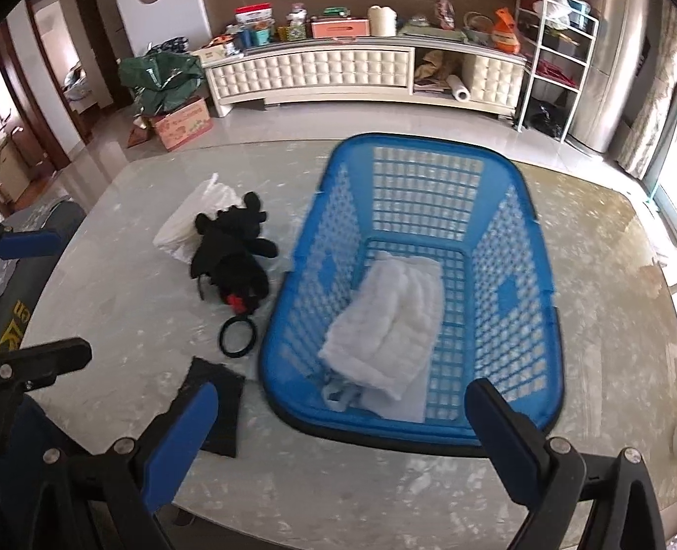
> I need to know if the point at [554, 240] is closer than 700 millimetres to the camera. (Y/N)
Y
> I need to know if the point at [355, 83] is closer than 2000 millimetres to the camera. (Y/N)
Y
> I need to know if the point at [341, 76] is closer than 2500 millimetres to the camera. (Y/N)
Y
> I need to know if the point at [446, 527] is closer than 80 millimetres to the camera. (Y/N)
N
